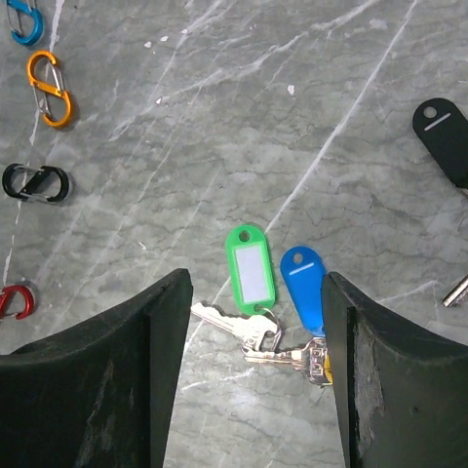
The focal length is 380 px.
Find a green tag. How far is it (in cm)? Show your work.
Location: (247, 244)
Endpoints: (243, 226), (258, 314)
Span in the image = sqrt((258 - 243)**2 + (314 - 226)**2) = 89 px
True span ~ 4.8 cm
Depth = focal length * true span / span in the image = 380 * 4.8 / 89 = 20.5 cm
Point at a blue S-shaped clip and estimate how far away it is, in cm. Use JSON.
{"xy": [25, 39], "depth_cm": 24.1}
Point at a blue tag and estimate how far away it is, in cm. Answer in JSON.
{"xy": [303, 270], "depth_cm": 20.0}
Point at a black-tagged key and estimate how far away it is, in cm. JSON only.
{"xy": [442, 127], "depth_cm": 18.6}
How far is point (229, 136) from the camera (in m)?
0.214
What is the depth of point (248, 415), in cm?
21.0
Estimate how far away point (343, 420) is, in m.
0.109
